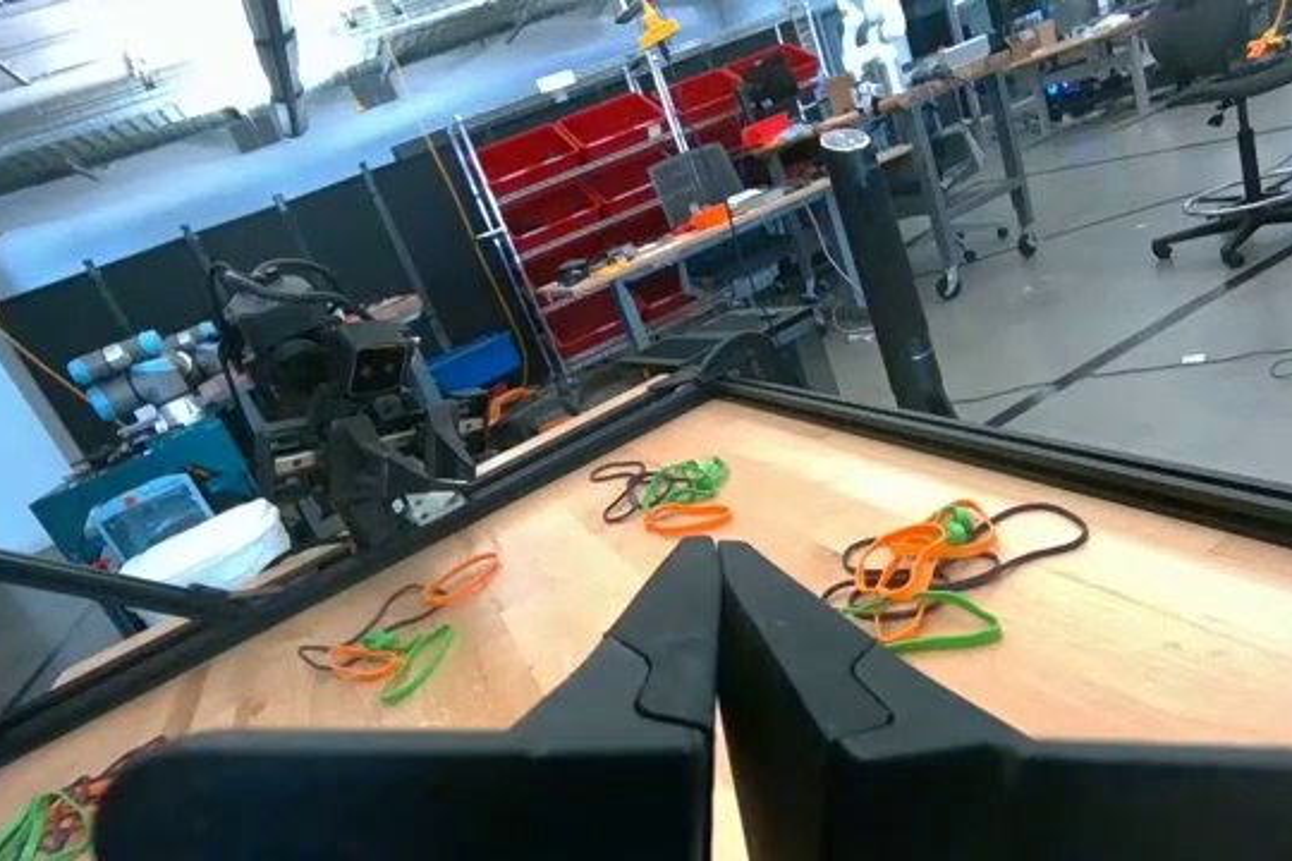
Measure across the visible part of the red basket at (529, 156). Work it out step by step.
Actual size ≈ 45.1 cm
Opposite edges: (487, 173), (574, 140)
Size in pixels = √((574 − 487)² + (173 − 140)²) = 93 px
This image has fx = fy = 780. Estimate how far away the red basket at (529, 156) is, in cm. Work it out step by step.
Distance = focal length × actual size / size in pixels = 780 × 45.1 / 93 = 378.3 cm
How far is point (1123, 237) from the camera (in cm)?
354.5
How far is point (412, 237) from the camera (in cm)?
390.9
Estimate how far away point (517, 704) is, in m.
0.442
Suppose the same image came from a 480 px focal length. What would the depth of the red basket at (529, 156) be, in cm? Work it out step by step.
Distance = focal length × actual size / size in pixels = 480 × 45.1 / 93 = 232.8 cm
